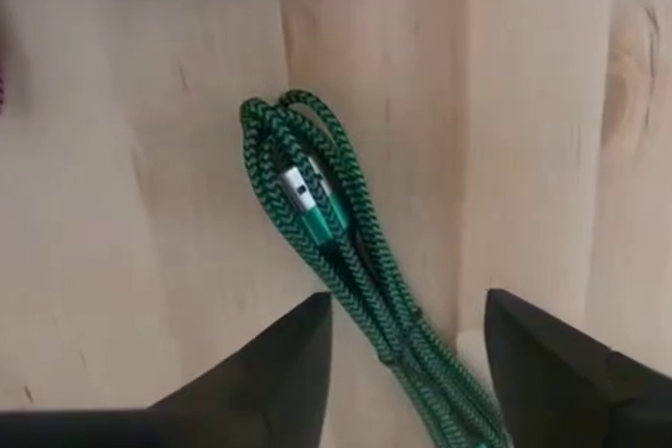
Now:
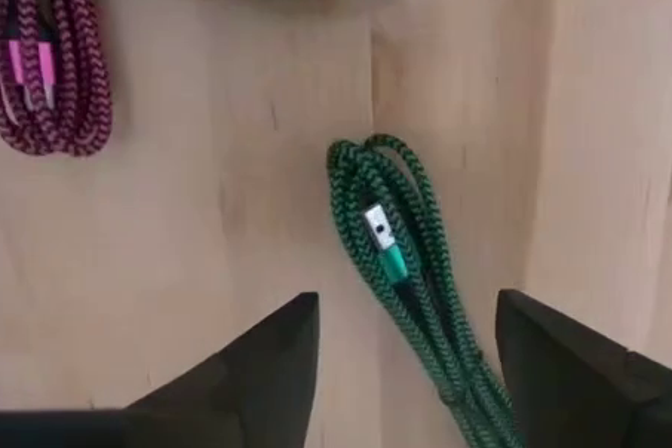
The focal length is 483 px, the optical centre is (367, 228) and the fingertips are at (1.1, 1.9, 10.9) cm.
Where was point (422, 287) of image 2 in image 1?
[347, 247]
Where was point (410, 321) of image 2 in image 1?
[339, 282]
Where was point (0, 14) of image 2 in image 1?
out of view
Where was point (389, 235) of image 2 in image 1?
[310, 195]
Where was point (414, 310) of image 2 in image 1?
[342, 271]
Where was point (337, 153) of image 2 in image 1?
[247, 112]
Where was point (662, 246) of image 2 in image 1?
[596, 196]
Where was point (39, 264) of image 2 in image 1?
out of view
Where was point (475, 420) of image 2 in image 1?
[418, 381]
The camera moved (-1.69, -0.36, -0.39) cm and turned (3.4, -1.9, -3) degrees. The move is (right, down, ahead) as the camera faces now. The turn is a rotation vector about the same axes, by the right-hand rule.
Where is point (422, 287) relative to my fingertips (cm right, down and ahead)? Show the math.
Same point in image 1: (347, 247)
Lens distortion: small
With the camera's turn undone = (347, 247) rotated by (-3.4, 1.9, 3) degrees = (361, 275)
Disparity in x = 361 - 422 = -61 px
Pixels from centre = 361 - 367 = -6 px
Depth = (focal length · move right - pixels from centre · move ahead) / disparity = (483 · (-1.69) - (-6) · (-0.39)) / (-61) = (-816.27 - 2.34) / (-61) = -818.61 / (-61) = 13.4 cm
Right of the camera = (x - centre x) · depth / focal length = (422 - 367) · 13.4 / 483 = 1.5 cm
Down from the camera = (y - centre y) · depth / focal length = (287 - 228) · 13.4 / 483 = 1.6 cm
From the fingertips = (right, down, depth) - fingertips = (1.5, 1.6, 13.4) - (1.1, 1.9, 10.9) = (0.4, -0.3, 2.5) cm
Is that point where the fingertips would close? no
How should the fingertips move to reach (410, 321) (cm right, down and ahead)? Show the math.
Same point in image 1: (339, 282)
Lens distortion: small
With the camera's turn undone = (339, 282) rotated by (-3.4, 1.9, 3) degrees = (351, 310)
Disparity in x = 351 - 410 = -59 px
Pixels from centre = 351 - 367 = -16 px
Depth = (focal length · move right - pixels from centre · move ahead) / disparity = (483 · (-1.69) - (-16) · (-0.39)) / (-59) = (-816.27 - 6.24) / (-59) = -822.51 / (-59) = 13.9 cm
Right of the camera = (x - centre x) · depth / focal length = (410 - 367) · 13.9 / 483 = 1.2 cm
Down from the camera = (y - centre y) · depth / focal length = (321 - 228) · 13.9 / 483 = 2.7 cm
From the fingertips = (right, down, depth) - fingertips = (1.2, 2.7, 13.9) - (1.1, 1.9, 10.9) = (0.1, 0.8, 3.0) cm
Is that point where the fingertips would close? no
